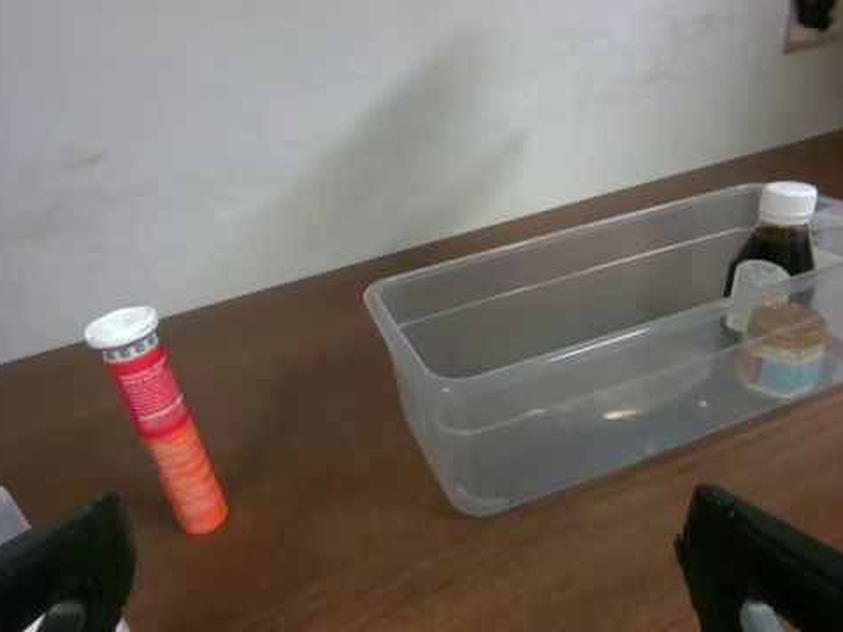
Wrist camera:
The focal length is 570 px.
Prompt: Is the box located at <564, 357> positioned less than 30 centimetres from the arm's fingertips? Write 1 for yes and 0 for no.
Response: 1

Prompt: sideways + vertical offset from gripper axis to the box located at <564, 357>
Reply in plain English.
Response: Move 7.3 centimetres to the right and 6.5 centimetres down.

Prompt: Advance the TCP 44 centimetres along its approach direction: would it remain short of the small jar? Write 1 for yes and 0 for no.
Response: 0

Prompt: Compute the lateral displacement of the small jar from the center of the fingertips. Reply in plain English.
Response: About 21.6 centimetres to the right.

